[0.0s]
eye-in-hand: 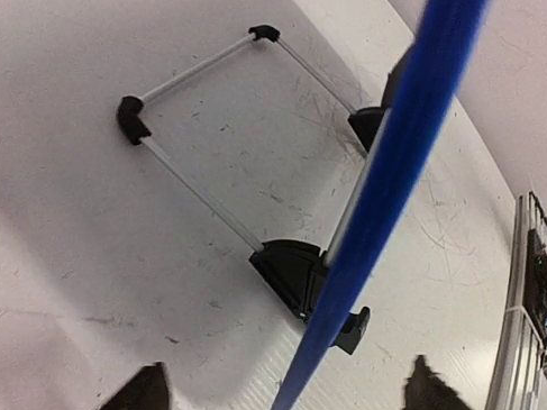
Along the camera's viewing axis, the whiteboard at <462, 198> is sixteen inches out.
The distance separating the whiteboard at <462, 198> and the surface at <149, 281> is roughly fourteen inches.
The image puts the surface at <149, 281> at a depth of six inches.
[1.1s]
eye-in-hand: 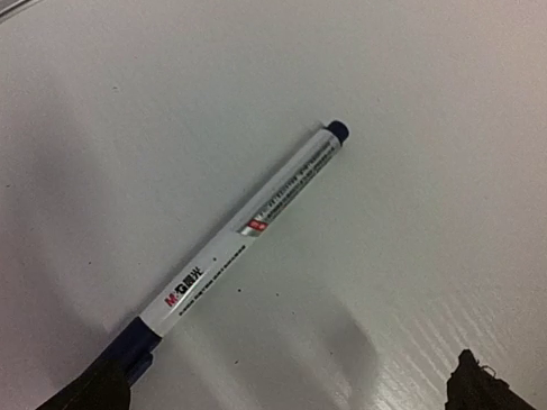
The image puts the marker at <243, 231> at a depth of five inches.
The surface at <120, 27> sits six inches from the camera.
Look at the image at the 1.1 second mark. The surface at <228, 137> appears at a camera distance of six inches.
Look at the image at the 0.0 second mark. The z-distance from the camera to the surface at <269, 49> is eleven inches.
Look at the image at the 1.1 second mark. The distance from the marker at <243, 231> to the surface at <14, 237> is three inches.
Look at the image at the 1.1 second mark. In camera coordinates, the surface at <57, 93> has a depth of five inches.
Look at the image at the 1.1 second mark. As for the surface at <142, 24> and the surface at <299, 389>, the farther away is the surface at <142, 24>.
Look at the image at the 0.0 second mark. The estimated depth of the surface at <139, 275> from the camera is six inches.
